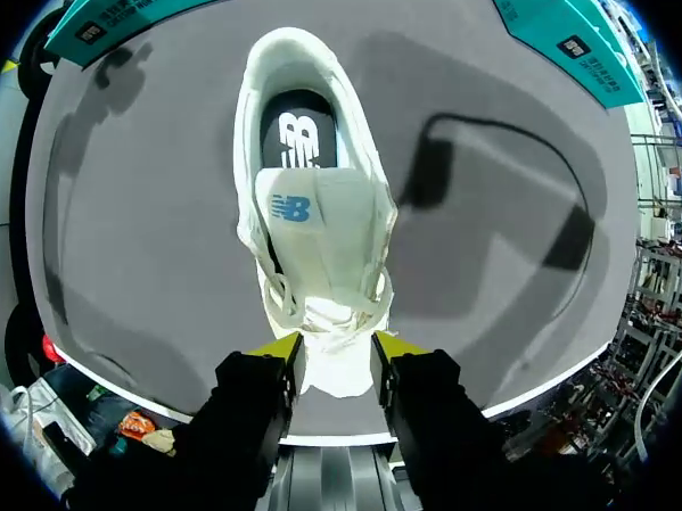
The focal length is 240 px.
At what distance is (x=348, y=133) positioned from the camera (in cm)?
12.9

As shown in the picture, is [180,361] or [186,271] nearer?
[186,271]

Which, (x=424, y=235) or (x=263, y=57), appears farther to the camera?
(x=424, y=235)

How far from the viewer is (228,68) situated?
181mm

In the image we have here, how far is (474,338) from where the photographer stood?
0.26 meters

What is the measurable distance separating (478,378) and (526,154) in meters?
0.31

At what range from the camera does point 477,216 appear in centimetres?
22.6

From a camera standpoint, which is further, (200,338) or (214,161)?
(200,338)

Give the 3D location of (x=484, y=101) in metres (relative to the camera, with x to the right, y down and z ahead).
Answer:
(0.168, -0.176, 0.201)

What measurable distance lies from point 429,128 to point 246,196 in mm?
189

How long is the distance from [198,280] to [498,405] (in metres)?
0.50

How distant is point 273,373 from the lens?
0.07 m

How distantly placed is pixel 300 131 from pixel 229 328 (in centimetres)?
20.8

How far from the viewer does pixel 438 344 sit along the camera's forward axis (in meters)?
0.25

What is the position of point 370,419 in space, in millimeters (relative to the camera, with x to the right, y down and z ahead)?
(41, 224, 273)

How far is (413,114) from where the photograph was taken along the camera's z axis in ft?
0.67

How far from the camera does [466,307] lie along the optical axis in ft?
0.81
